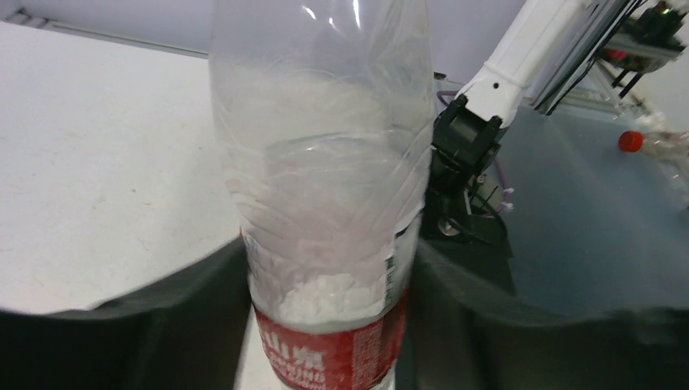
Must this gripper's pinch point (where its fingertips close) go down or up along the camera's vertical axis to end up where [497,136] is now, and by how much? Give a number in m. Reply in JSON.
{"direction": "up", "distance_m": 0.090}

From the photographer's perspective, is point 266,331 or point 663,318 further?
point 266,331

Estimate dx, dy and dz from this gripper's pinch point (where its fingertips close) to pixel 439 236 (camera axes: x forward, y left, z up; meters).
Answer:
(0.329, -0.138, -0.033)

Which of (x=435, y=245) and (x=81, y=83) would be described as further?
(x=81, y=83)

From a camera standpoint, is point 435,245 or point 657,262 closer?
point 435,245

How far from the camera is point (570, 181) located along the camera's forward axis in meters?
0.61

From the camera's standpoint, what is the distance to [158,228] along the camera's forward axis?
420mm

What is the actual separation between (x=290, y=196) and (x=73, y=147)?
1.679ft

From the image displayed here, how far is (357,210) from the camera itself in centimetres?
10.2

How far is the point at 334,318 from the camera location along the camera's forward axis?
0.10 metres

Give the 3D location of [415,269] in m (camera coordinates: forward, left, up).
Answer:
(0.121, -0.025, -0.024)

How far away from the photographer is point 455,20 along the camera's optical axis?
2.084ft

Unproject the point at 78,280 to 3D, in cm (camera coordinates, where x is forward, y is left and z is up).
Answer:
(36.8, 28.0, -8.6)

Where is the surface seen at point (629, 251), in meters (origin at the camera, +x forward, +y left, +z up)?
(0.527, -0.436, -0.079)

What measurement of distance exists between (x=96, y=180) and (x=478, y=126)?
1.572ft

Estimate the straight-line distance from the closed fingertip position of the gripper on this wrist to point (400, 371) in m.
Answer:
0.28

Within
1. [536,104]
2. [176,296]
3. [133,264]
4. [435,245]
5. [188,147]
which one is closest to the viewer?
[176,296]

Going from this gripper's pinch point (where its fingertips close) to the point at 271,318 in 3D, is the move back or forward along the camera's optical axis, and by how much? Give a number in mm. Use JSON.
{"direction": "back", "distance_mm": 39}

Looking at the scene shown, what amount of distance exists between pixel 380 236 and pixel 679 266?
662mm

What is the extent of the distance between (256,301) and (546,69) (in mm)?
756

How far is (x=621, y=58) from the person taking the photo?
118.0 centimetres

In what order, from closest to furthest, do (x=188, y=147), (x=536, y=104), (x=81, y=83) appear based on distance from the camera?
(x=188, y=147) < (x=81, y=83) < (x=536, y=104)

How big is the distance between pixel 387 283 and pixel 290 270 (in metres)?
0.03

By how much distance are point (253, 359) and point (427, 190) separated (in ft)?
1.04

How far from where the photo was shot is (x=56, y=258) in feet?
1.24

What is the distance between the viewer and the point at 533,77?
37.4cm

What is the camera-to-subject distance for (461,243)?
0.48 metres
